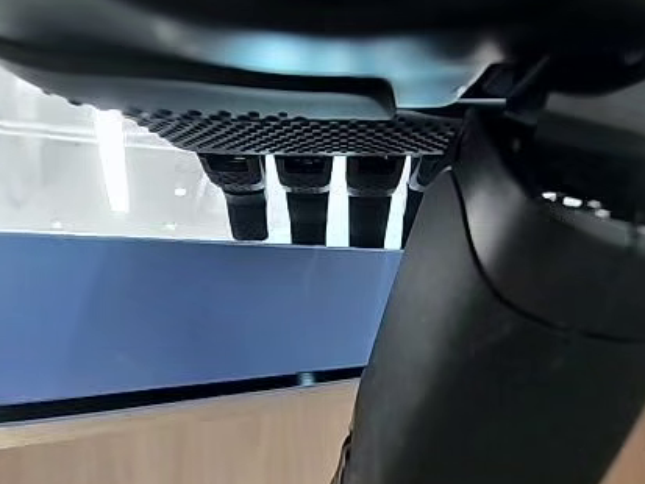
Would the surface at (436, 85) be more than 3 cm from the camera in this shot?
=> Yes.
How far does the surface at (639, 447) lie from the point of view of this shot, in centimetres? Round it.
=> The camera is separated from the surface at (639, 447) by 45 cm.
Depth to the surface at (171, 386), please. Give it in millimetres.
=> The surface at (171, 386) is at a depth of 112 mm.
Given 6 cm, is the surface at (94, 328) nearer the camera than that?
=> No.
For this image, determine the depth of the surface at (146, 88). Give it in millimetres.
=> The z-distance from the camera to the surface at (146, 88) is 65 mm.
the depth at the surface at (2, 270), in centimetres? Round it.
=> The surface at (2, 270) lies at roughly 10 cm from the camera.
